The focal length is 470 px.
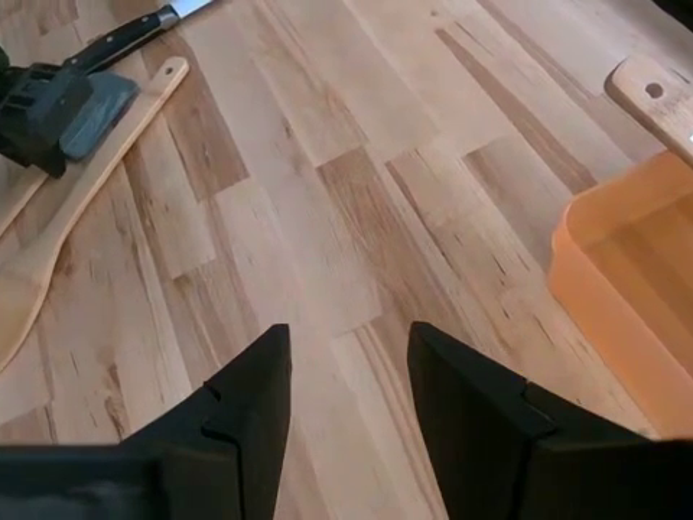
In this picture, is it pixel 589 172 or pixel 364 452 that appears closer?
pixel 364 452

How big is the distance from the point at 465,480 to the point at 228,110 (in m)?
0.349

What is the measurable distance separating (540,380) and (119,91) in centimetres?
38.8

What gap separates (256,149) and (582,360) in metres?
0.255

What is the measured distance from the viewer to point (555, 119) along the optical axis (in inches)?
12.85

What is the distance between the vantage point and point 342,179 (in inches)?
12.98

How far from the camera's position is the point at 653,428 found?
246mm

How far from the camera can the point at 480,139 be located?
0.328m

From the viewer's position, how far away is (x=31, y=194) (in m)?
0.362

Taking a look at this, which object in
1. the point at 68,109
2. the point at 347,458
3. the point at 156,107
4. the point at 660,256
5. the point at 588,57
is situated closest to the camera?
the point at 347,458

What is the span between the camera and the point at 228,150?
0.353 metres

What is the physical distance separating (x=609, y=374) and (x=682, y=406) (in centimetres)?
4.2

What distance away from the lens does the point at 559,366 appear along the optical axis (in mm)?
263

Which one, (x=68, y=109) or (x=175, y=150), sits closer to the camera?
(x=68, y=109)

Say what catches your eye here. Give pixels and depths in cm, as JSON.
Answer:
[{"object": "orange shallow tray", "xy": [664, 267], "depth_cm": 27.8}, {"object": "wooden handle", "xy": [672, 116], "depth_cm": 22.3}, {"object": "slotted wooden turner", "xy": [2, 309], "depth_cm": 31.1}]

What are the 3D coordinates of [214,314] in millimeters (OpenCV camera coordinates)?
(-87, 35, 301)

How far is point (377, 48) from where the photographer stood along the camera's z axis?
37.4 centimetres

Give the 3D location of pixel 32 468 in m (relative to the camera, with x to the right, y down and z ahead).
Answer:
(-0.023, 0.016, 0.033)
